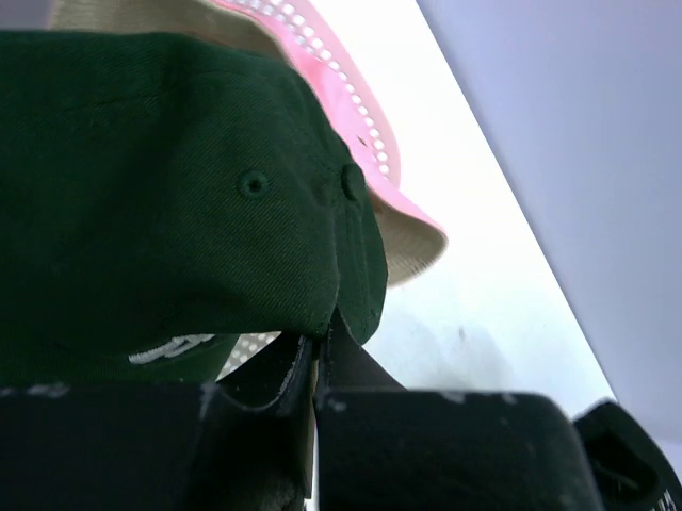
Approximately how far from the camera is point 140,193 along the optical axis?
112mm

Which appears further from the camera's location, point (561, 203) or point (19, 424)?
point (561, 203)

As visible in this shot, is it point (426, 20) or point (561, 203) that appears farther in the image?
point (561, 203)

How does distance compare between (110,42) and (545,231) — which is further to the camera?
(545,231)

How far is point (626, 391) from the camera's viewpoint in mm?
885

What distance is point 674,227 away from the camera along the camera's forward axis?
57.6 cm

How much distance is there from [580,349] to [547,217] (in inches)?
11.72

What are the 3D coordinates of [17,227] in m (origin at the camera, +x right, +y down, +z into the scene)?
(-0.084, -0.009, 0.109)

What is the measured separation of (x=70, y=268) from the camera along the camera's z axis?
11.0 centimetres

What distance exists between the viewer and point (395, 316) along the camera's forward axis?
1.627 ft

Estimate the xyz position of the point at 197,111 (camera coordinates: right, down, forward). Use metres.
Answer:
(-0.040, -0.042, 0.117)

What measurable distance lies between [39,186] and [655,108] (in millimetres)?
611

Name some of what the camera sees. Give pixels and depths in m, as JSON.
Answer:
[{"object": "cap", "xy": [160, 201], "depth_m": 0.110}]

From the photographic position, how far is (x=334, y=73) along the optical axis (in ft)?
1.17

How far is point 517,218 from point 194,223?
66.6 centimetres

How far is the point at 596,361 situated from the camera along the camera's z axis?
85.2 cm

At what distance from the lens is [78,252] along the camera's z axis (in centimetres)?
11.0

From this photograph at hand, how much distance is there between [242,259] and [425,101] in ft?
1.68
